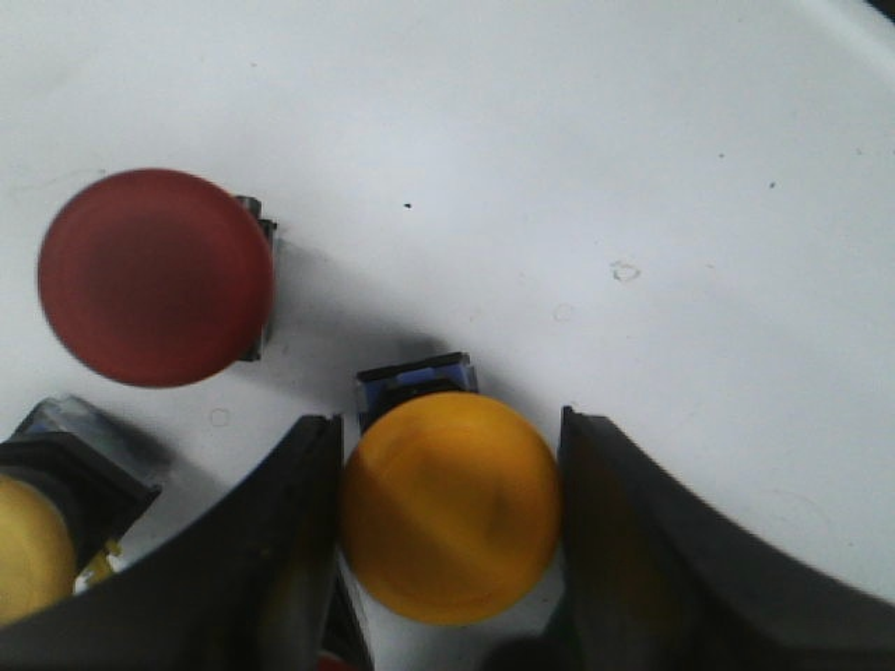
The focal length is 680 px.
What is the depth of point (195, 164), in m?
0.188
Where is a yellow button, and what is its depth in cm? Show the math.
Position in the image: (452, 478)
Edges: (450, 393), (450, 624)
Apparent span = 624 − 393 = 231 px
Actual span ≈ 3.7 cm
Distance = focal length × actual span / apparent span = 680 × 3.7 / 231 = 10.9 cm
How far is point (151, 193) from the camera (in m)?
0.115
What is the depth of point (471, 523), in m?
0.114
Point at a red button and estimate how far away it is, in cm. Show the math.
Position in the image: (157, 266)
Edges: (155, 169), (155, 386)
Apparent span = 386 − 169 = 217 px
Actual span ≈ 3.7 cm
Distance = focal length × actual span / apparent span = 680 × 3.7 / 217 = 11.6 cm
